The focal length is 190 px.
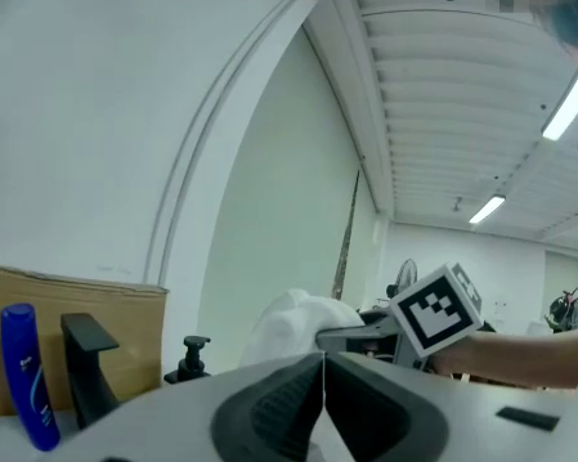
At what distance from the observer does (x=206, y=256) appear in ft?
1.399

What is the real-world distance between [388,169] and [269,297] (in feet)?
8.590

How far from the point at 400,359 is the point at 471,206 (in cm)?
428.5

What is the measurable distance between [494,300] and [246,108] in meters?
4.994

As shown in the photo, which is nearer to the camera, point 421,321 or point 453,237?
point 421,321

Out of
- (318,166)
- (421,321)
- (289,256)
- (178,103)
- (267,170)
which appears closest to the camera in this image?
(421,321)

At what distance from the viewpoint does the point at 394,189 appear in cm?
329.4

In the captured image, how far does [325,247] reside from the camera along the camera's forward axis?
1573mm

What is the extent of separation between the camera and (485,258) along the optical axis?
2.867m

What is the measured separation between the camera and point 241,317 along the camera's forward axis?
0.780 m

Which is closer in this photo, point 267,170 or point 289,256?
point 267,170

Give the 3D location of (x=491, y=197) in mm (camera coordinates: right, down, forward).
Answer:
(2760, -589, 1844)

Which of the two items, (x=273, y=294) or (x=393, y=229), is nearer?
(x=273, y=294)

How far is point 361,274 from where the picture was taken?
2.938 metres

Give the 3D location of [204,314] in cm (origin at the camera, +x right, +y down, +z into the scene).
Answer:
(-30.0, 27.8, 61.6)

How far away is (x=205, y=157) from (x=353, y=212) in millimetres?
2057

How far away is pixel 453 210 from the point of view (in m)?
2.563

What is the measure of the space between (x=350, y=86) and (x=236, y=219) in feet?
5.041

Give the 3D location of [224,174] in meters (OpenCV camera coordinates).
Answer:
(-0.153, -0.135, 0.458)

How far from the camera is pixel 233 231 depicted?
737 millimetres

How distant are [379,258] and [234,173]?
11.096 feet

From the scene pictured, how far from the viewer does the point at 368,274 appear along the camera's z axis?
3372 mm

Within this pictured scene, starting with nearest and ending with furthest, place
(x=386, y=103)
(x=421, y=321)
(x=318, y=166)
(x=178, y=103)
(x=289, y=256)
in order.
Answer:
1. (x=421, y=321)
2. (x=178, y=103)
3. (x=289, y=256)
4. (x=318, y=166)
5. (x=386, y=103)
